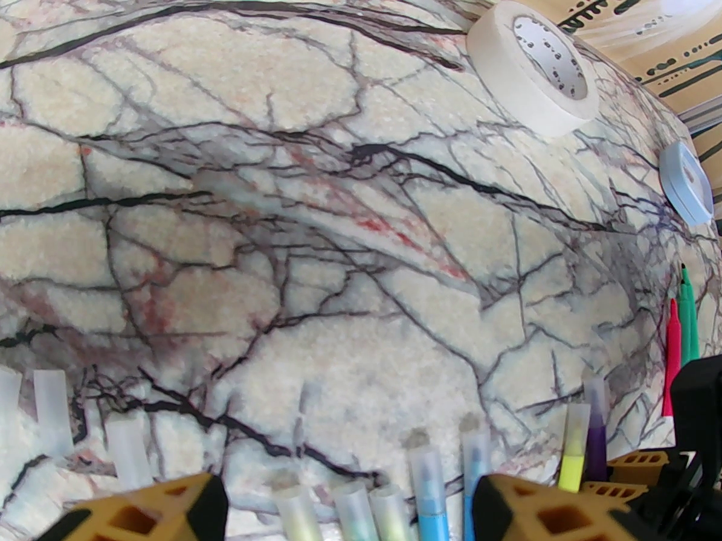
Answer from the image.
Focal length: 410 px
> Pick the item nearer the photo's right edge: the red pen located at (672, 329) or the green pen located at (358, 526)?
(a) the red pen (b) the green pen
a
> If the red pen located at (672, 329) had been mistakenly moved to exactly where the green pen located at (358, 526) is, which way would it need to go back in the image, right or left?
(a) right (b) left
a
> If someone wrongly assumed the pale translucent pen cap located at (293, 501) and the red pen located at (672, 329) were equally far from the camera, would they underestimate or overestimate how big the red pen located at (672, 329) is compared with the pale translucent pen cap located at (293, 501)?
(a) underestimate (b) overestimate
a
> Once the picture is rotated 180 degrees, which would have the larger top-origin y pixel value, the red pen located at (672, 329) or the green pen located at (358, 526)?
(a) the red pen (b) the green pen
a
